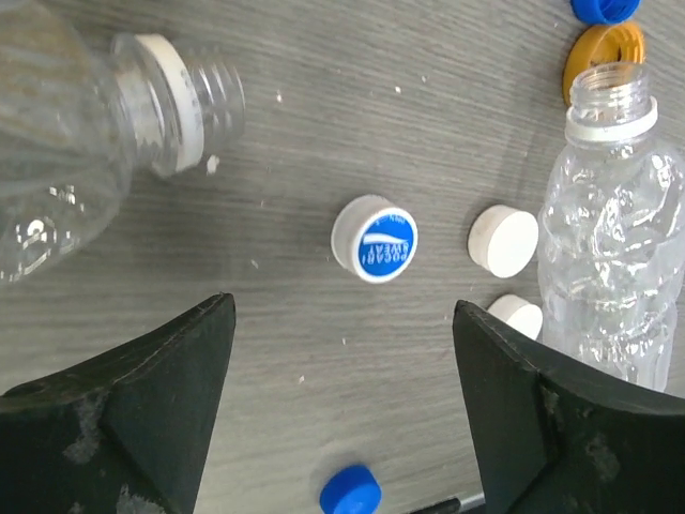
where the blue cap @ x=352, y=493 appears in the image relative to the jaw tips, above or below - below
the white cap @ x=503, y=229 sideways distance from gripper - right: 7 cm
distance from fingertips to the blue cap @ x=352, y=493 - 12 cm
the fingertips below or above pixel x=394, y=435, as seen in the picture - above
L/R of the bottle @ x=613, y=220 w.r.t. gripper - right
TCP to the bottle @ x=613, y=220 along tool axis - 5 cm
